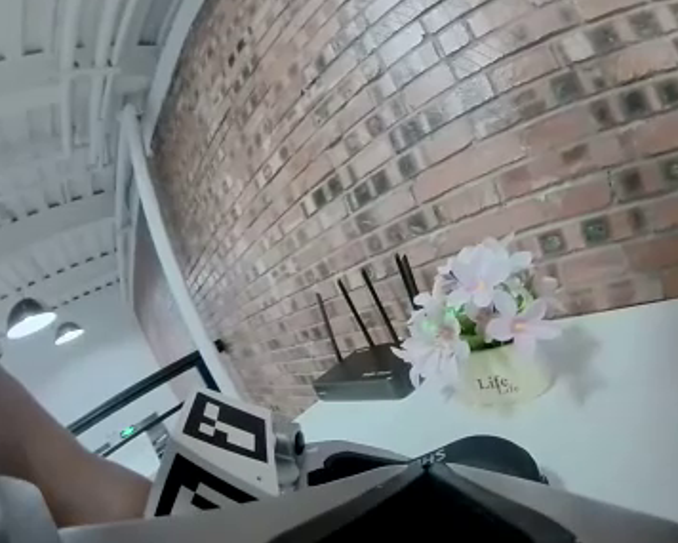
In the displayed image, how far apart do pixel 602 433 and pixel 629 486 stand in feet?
0.220

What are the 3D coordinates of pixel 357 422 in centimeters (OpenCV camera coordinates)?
(2.0, 24.4, 43.5)

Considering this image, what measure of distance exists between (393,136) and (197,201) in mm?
1185

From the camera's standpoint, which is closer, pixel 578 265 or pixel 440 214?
pixel 578 265

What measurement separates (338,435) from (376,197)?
50.8 cm

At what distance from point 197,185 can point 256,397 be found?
4.024ft

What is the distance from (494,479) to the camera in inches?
2.72

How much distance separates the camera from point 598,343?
28.7 centimetres

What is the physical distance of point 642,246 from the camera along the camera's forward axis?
0.297 meters

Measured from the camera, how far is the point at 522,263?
259 millimetres

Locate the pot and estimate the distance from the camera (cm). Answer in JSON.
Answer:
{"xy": [498, 382], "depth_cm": 28.2}

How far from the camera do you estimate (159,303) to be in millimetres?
2926

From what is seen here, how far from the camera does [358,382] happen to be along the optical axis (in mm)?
494

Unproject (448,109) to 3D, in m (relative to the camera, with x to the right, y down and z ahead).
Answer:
(0.187, -0.315, 0.498)

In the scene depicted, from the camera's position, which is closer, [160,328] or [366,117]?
[366,117]

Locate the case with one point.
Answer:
(469, 456)

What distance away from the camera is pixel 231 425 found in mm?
167

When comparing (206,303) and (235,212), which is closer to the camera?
(235,212)

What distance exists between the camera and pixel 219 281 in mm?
1517
